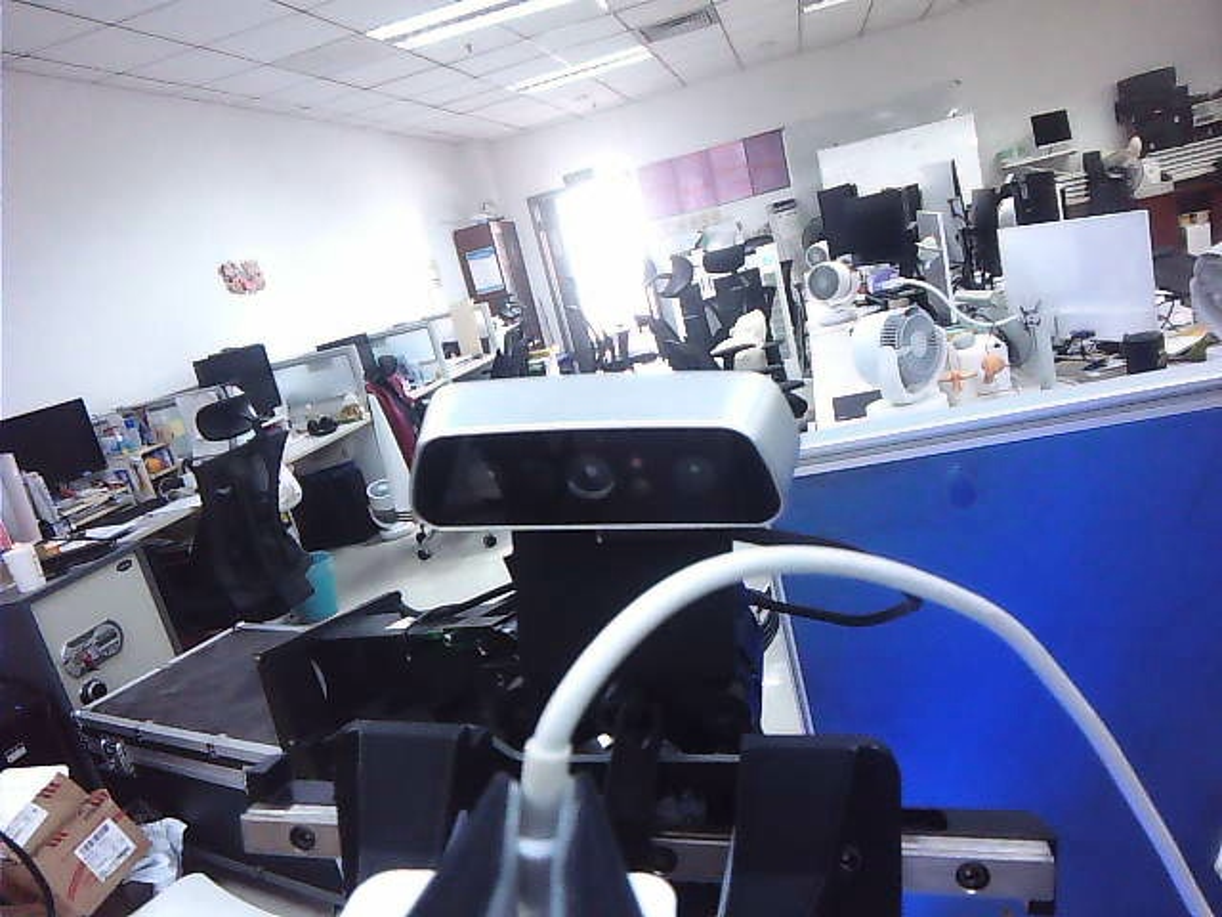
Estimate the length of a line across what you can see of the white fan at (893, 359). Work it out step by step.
True span ≈ 23.1 cm
Endpoints: (854, 362), (945, 356)
Span in pixels = √((945 - 854)² + (362 - 356)²) = 91 px
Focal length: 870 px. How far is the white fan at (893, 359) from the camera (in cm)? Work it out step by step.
Distance from the camera = focal length · true span / span in pixels = 870 · 23.1 / 91 = 220.8 cm
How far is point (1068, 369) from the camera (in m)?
2.341
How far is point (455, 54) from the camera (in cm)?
495.7
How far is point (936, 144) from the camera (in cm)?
622.6
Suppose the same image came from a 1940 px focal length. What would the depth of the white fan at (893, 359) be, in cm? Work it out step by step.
Distance from the camera = focal length · true span / span in pixels = 1940 · 23.1 / 91 = 492.5 cm
